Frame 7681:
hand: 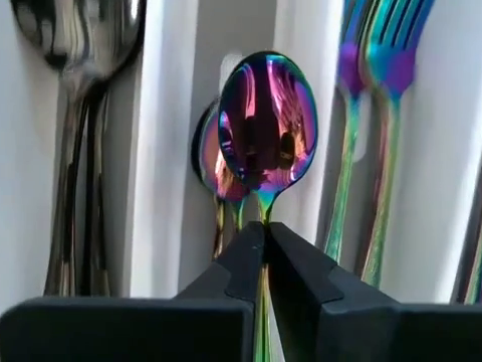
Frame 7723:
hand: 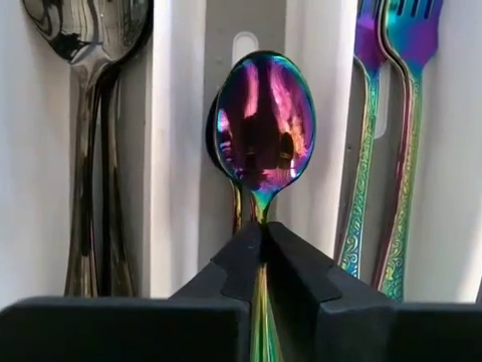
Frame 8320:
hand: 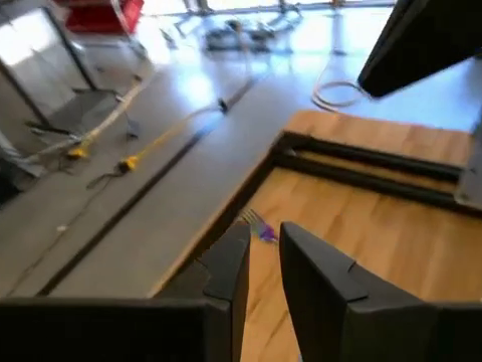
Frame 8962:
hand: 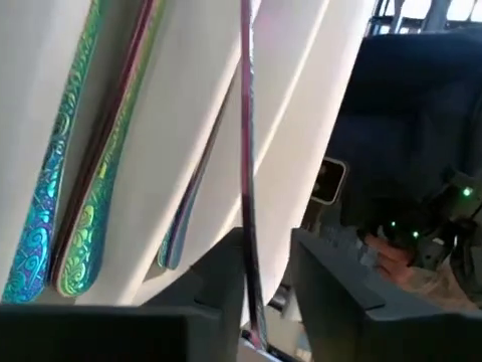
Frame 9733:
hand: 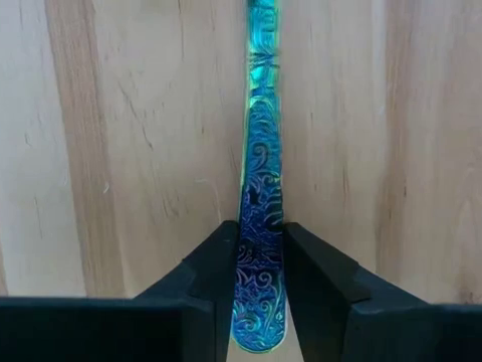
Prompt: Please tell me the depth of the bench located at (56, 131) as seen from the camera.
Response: 10.1 centimeters.

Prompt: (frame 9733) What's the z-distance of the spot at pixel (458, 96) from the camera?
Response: 9.9 centimeters.

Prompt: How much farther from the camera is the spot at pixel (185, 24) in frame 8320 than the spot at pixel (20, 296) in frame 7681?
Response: 347.4 centimeters.

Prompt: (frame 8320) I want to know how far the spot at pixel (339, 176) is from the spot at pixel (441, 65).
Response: 41.0 centimeters.

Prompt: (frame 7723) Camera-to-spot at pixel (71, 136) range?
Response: 12.8 centimeters.

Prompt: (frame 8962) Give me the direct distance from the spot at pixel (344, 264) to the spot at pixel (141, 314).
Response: 5.4 centimeters.

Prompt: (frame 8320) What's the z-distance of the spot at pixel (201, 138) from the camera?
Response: 209.9 centimeters.

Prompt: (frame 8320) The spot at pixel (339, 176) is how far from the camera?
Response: 53.4 centimeters.

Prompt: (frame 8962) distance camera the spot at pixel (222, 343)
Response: 6.2 centimeters.

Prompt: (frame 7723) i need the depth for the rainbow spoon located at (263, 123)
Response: 10.4 centimeters.

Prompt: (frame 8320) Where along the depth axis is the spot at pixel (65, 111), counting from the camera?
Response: 254.2 centimeters.

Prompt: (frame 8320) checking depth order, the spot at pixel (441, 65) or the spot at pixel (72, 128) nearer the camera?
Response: The spot at pixel (441, 65).

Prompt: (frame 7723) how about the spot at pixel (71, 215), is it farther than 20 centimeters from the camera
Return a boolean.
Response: False

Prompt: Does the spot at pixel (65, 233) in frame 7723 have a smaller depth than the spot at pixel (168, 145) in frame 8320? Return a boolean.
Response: True

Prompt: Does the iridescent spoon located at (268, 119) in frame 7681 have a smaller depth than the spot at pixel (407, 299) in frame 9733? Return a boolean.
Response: False

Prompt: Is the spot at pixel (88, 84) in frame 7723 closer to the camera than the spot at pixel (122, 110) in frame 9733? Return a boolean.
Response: False

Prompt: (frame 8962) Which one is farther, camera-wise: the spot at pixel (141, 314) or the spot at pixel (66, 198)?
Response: The spot at pixel (66, 198).

